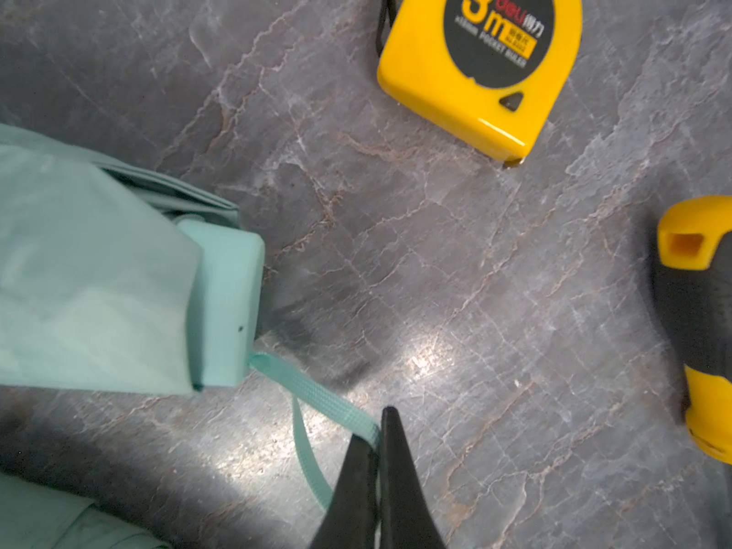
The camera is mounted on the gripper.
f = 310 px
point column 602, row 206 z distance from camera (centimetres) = 13.0
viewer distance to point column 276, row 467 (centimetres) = 13.7
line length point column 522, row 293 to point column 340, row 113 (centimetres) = 10.4
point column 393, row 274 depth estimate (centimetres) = 12.8
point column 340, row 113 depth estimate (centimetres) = 11.8
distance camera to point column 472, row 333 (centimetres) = 13.5
